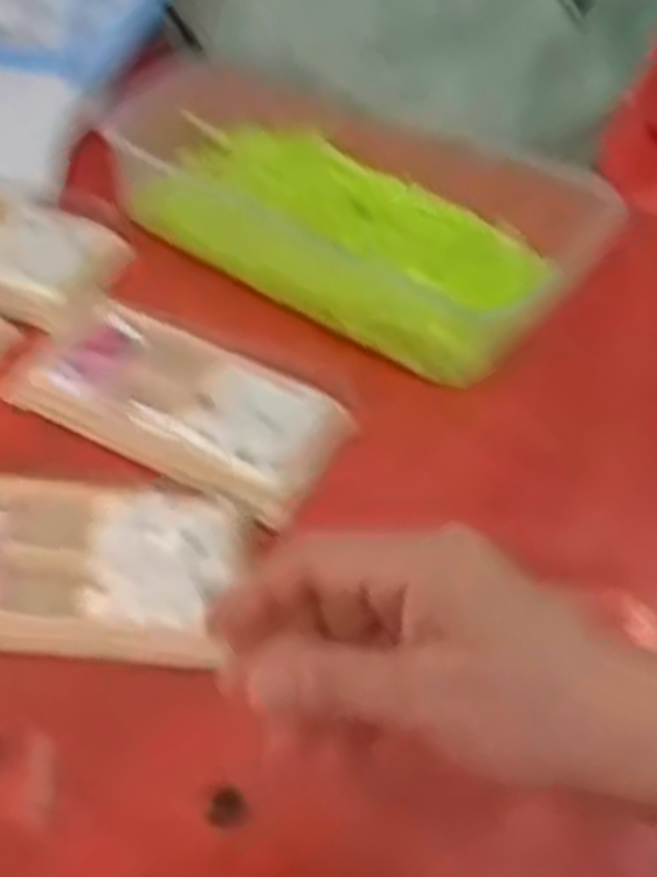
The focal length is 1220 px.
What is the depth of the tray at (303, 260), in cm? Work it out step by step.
Endpoints: (98, 124), (587, 271)
Actual span ≈ 26.9 cm
Span in the image = √((587 − 98)² + (271 − 124)²) = 511 px
Distance from the camera = focal length × actual span ÷ span in the image = 1220 × 26.9 ÷ 511 = 64.2 cm
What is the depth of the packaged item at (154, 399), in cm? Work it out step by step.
Endpoints: (44, 342), (322, 474)
Actual span ≈ 13.8 cm
Span in the image = √((322 − 44)² + (474 − 342)²) = 308 px
Distance from the camera = focal length × actual span ÷ span in the image = 1220 × 13.8 ÷ 308 = 54.7 cm
